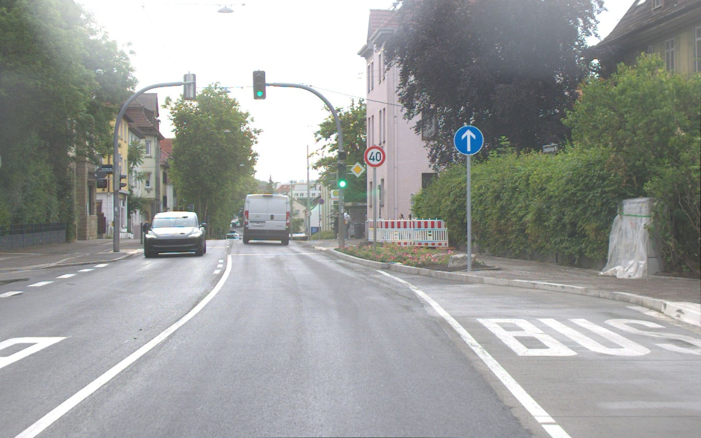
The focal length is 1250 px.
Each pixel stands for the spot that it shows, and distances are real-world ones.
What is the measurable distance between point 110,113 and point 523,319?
43.5 metres

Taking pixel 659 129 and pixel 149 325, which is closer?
pixel 149 325

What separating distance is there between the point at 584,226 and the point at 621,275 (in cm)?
363

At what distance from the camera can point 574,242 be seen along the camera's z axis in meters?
27.3

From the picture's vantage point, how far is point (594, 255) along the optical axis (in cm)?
2684

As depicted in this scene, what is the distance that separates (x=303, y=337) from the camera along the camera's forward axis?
14.0 m

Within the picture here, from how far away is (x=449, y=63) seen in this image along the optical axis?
44025 millimetres

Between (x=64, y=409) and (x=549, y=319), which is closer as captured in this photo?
(x=64, y=409)

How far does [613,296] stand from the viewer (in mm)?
19797

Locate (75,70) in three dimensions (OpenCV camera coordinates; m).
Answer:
(-9.57, -5.04, 43.94)

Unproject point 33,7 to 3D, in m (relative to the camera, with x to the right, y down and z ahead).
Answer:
(-10.65, -6.97, 42.30)

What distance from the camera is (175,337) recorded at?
14.2 meters

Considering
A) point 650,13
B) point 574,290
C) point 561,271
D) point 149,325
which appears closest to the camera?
point 149,325

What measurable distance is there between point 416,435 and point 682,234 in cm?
1586

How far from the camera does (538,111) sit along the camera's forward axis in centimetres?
4262

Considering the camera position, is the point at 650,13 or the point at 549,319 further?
the point at 650,13

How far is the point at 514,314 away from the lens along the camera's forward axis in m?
17.1

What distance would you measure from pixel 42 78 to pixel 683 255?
29128mm

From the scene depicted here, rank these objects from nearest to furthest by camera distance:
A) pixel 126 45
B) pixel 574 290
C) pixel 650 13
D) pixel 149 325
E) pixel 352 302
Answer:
pixel 149 325
pixel 352 302
pixel 574 290
pixel 650 13
pixel 126 45

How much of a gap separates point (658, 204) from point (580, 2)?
20.5 metres

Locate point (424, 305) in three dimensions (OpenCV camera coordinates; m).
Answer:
(1.14, 1.35, 18.70)

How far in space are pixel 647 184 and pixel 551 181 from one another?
4333 mm

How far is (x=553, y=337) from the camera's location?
14.1m
